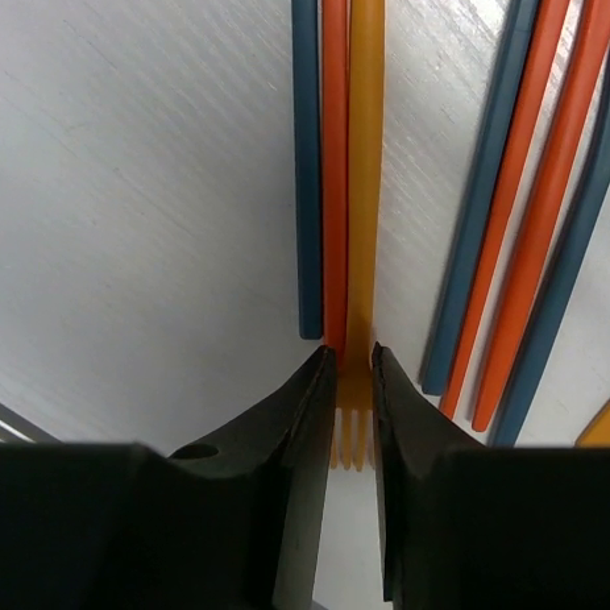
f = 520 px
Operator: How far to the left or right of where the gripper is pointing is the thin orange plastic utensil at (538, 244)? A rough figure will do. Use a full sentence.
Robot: The arm's lateral step to align the jaws with the thin orange plastic utensil at (538, 244) is 5 centimetres right.
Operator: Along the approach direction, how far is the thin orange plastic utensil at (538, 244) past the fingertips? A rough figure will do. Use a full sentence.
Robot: In the pointing direction, the distance still to close between the jaws and the thin orange plastic utensil at (538, 244) is 2 centimetres.
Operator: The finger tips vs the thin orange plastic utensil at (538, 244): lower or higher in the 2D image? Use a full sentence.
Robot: The finger tips are lower in the 2D image.
